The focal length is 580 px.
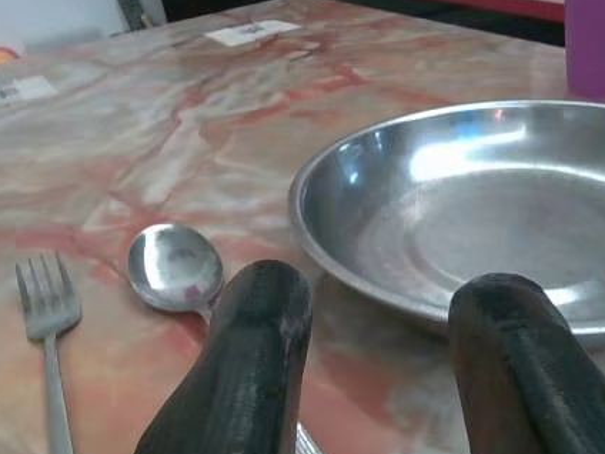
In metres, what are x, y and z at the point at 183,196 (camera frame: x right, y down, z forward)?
(-0.071, -0.018, 0.355)

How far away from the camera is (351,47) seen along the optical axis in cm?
60.4

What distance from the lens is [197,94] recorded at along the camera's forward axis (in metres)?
0.537

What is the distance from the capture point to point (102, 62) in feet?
2.351

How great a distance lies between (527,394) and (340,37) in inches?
24.64

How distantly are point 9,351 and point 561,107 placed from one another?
0.943 feet

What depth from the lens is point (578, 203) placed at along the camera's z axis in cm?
26.7

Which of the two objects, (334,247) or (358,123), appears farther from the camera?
(358,123)

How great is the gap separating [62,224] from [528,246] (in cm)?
25.8

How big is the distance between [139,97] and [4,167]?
0.500ft

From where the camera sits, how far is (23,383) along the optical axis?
0.229 m

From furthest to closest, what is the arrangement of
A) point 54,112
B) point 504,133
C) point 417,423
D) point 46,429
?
point 54,112 > point 504,133 > point 46,429 > point 417,423

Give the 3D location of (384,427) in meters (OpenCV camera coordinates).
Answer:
(0.026, 0.064, 0.180)

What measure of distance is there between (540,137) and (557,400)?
26.3 centimetres

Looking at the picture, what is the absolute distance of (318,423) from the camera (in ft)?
0.612

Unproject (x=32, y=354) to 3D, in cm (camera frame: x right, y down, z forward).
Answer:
(-11.2, 5.3, 24.4)

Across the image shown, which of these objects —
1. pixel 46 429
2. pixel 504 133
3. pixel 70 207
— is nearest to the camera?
pixel 46 429

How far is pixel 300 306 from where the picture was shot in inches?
3.69

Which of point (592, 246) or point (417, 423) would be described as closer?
point (417, 423)

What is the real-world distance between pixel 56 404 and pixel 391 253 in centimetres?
14.5

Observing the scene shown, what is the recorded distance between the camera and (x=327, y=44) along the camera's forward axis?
62.5 cm

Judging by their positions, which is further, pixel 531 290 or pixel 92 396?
pixel 92 396

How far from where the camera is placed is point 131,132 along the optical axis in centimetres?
47.7
